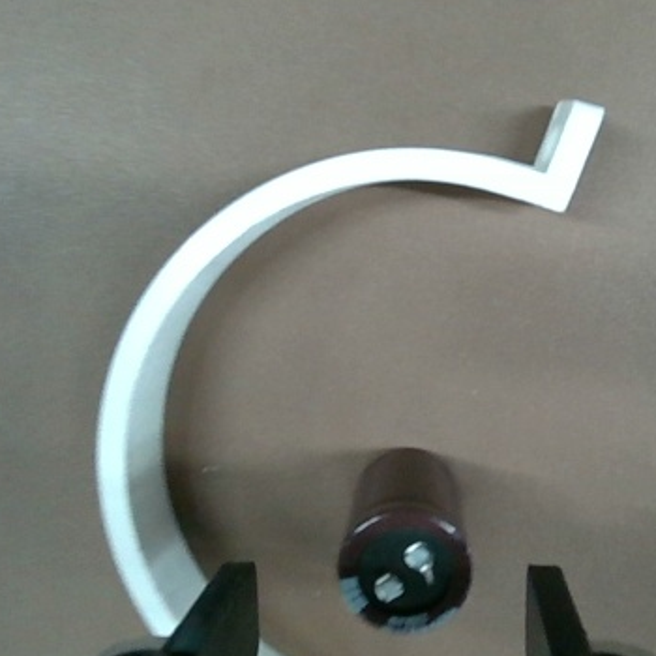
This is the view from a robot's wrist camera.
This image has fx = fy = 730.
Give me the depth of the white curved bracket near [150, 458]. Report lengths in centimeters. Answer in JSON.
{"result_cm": 18.3}
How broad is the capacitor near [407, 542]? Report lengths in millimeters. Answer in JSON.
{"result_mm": 27}
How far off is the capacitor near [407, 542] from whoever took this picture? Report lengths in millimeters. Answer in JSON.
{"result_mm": 153}
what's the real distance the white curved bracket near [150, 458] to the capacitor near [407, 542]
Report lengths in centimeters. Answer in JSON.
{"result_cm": 7.4}
